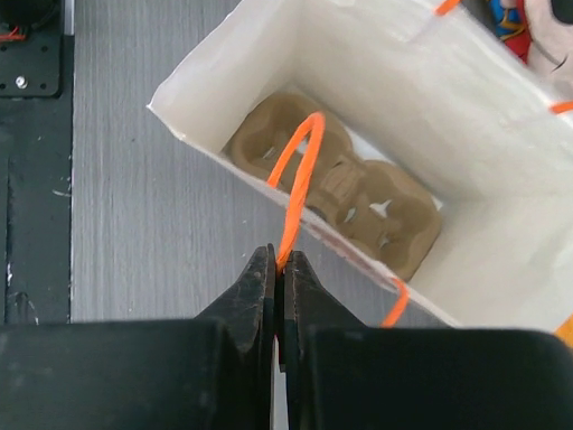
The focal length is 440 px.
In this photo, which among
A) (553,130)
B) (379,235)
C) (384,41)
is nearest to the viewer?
(553,130)

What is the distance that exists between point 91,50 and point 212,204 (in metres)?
0.208

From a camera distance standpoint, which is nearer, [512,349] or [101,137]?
[512,349]

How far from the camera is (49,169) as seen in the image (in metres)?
0.444

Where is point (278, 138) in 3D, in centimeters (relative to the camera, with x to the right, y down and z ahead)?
(-0.8, -7.8, 44.2)

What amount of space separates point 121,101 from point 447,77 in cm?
33.8

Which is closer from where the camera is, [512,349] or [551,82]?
[512,349]

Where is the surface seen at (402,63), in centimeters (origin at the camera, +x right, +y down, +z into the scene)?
(7.2, -9.5, 27.0)

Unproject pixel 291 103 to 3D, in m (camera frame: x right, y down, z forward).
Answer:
(0.005, -0.108, 0.422)

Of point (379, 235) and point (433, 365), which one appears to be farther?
point (379, 235)

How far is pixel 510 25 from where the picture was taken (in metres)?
0.471

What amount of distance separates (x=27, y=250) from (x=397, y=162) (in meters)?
0.379

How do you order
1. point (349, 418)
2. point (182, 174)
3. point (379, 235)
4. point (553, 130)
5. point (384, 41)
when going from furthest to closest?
point (182, 174) > point (379, 235) > point (384, 41) > point (553, 130) > point (349, 418)

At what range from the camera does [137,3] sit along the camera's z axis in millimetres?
468

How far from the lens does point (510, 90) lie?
0.229 metres

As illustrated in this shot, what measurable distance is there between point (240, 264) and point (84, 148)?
20.0 cm

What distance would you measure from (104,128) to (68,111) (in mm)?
41

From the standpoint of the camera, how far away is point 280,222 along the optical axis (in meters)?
0.460

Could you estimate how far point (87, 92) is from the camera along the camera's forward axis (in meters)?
0.455

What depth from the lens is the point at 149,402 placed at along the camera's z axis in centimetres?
3.1

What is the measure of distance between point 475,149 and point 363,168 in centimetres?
13.2

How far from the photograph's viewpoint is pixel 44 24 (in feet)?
1.462

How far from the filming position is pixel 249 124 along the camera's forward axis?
41.3cm
